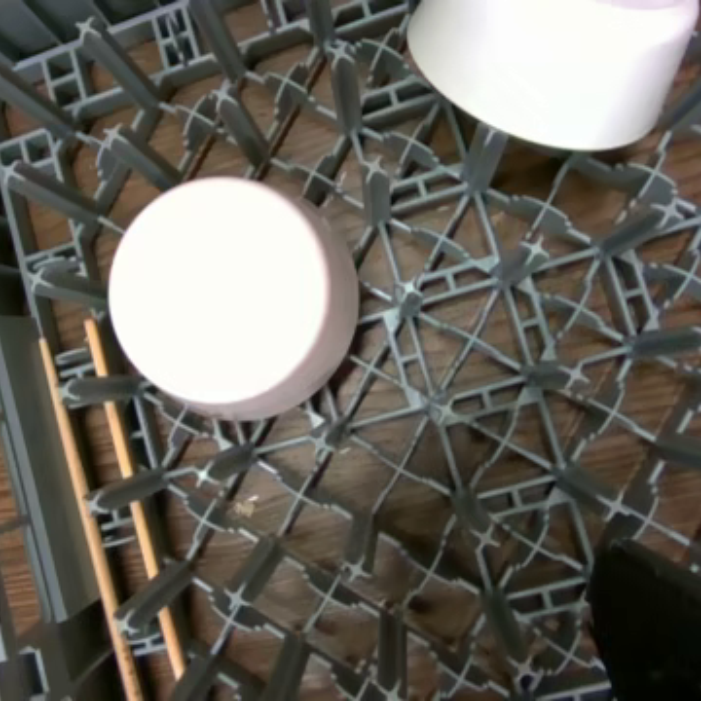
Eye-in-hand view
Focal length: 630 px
The fingertips lie closer to one of the cup at 553,69 and the upturned bowl at 232,293: the upturned bowl.
